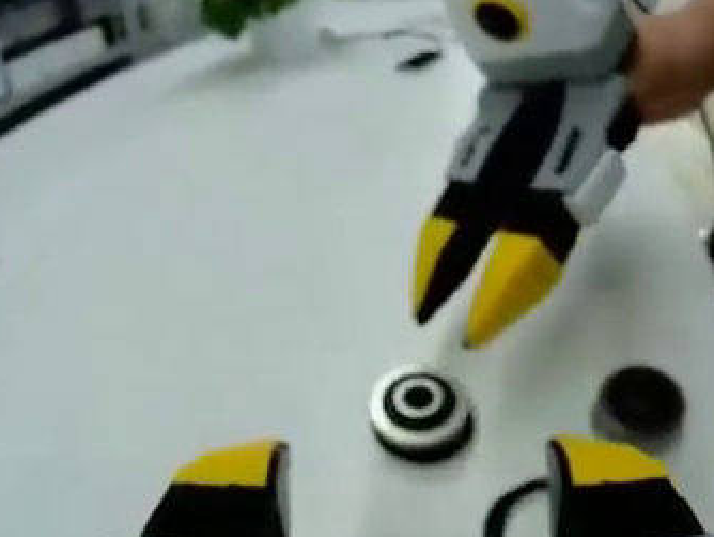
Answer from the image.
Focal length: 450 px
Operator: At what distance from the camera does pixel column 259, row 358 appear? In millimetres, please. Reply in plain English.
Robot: Looking through the camera, pixel column 259, row 358 is about 236mm away.
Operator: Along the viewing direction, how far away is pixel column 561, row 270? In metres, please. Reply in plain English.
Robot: Relative to the camera, pixel column 561, row 270 sits at a depth of 0.169m.
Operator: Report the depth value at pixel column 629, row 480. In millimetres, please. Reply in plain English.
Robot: Pixel column 629, row 480 sits 77mm from the camera.
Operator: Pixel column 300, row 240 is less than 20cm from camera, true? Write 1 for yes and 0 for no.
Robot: 0
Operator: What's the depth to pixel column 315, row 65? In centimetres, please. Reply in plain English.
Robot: The camera sees pixel column 315, row 65 at a depth of 74.6cm.
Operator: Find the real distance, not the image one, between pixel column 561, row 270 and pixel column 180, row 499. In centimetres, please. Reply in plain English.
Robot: Taking depth into account, pixel column 561, row 270 and pixel column 180, row 499 are 15.5cm apart.
